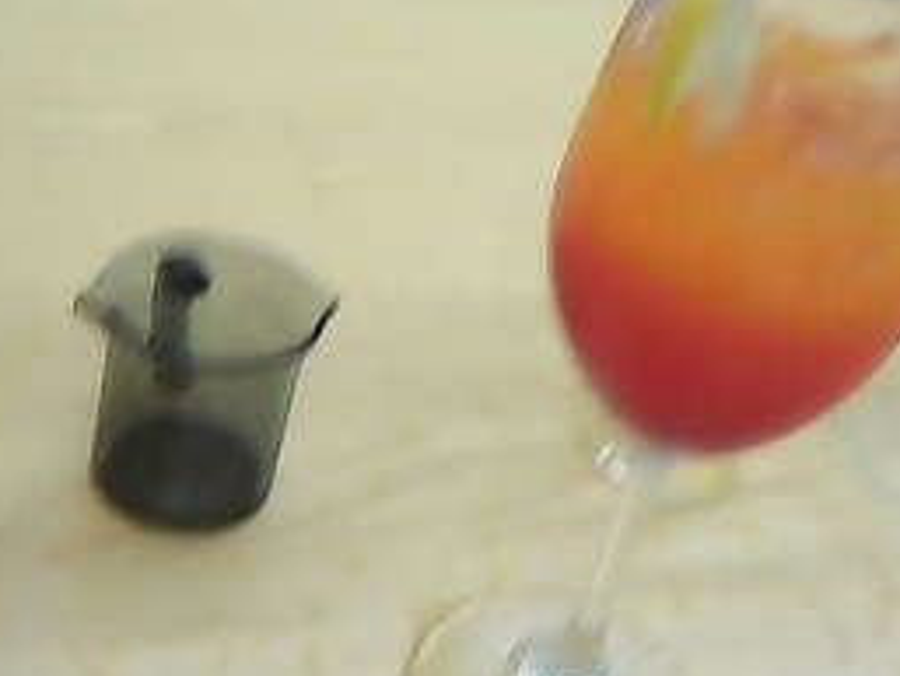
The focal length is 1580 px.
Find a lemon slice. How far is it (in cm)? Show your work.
Location: (709, 15)
Edges: (659, 12), (753, 22)
Size in the image = √((753 - 659)² + (22 - 12)²) = 95 px
Real size ≈ 1.7 cm
Distance = focal length × real size / size in the image = 1580 × 1.7 / 95 = 28.3 cm
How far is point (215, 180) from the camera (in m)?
0.575
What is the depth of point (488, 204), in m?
0.605
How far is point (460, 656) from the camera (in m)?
0.405
